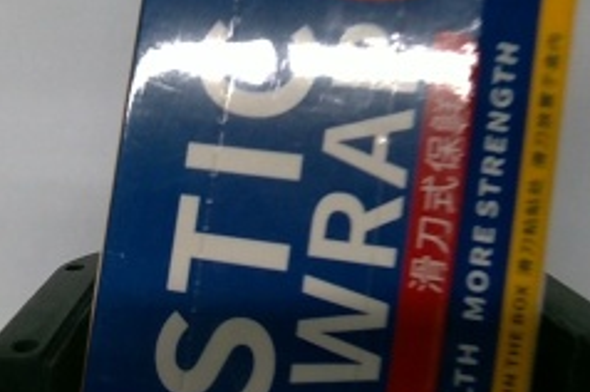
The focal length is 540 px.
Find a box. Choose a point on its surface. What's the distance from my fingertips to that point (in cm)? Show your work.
Where the fingertips would meet: at (287, 279), depth ≈ 11.2 cm
Box: at (323, 274), depth ≈ 6.1 cm
Ahead = object depth - fingertip depth = 6.1 - 11.2 = -5.1 cm
Right of the fingertips ≈ 0.0 cm
Down from the fingertips ≈ -0.4 cm
Straight-line distance = √(ahead² + right² + down²) = √((-5.1)² + 0.0² + (-0.4)²) = 5.1 cm
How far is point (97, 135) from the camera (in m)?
0.125
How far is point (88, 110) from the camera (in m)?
0.125
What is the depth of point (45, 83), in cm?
12.6
